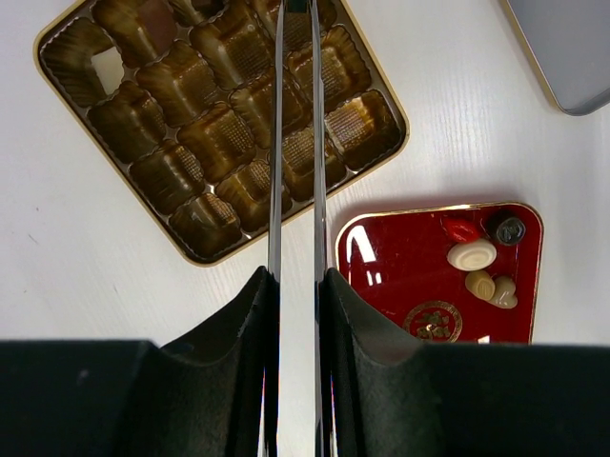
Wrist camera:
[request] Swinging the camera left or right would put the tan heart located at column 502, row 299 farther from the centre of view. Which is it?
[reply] left
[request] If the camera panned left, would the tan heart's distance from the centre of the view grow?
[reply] yes
